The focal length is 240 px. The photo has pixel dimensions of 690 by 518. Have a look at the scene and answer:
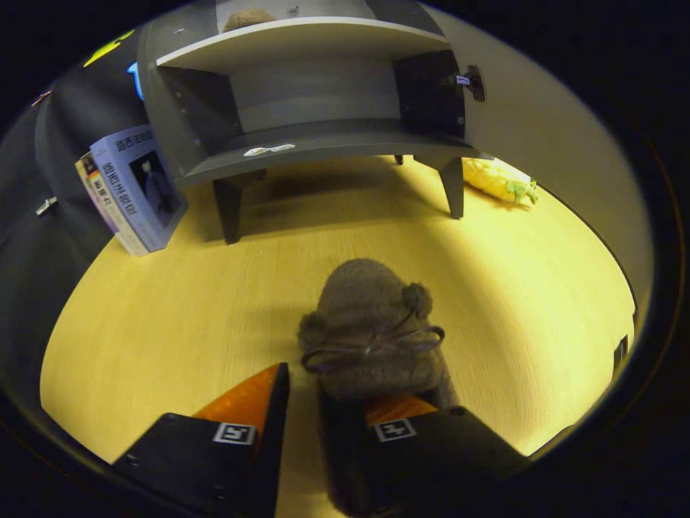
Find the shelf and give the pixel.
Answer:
(305,40)

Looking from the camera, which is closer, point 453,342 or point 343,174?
point 453,342

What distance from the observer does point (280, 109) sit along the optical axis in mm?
382

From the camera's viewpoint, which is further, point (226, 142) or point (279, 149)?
point (226, 142)

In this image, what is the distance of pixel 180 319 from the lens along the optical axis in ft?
0.64

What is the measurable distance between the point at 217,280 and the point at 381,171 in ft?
1.15

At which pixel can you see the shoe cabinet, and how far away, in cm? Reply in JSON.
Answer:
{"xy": [313, 93], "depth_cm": 36.8}

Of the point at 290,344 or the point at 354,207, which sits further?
the point at 354,207

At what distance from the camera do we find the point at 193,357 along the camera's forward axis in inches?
6.51

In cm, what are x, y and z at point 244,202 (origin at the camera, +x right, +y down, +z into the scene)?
(-16.8, -11.3, 36.6)

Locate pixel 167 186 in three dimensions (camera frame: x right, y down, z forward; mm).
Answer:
(-311, -157, 317)

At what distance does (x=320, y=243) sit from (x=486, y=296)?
191 mm

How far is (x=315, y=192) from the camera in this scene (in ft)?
1.20

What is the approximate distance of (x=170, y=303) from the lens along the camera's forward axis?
0.701 ft

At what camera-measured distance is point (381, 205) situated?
0.32 meters

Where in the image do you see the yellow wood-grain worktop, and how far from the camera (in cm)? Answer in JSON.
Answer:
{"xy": [169, 316], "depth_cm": 19.9}

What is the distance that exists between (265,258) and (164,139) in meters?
0.19

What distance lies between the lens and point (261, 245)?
27.4 centimetres

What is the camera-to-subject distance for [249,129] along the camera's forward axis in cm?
39.6

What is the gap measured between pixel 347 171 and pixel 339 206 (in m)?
0.14
